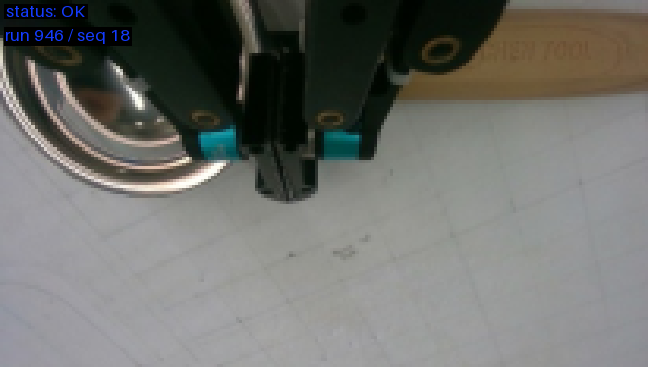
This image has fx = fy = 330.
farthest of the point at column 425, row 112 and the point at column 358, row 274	the point at column 358, row 274
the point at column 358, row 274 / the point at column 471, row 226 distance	5 centimeters
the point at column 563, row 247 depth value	13 centimeters
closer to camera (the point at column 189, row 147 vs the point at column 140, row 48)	the point at column 140, row 48
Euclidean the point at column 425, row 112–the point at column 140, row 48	8 centimeters
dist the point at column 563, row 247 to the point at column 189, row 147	14 centimeters
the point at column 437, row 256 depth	13 centimeters
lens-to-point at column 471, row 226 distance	13 centimeters
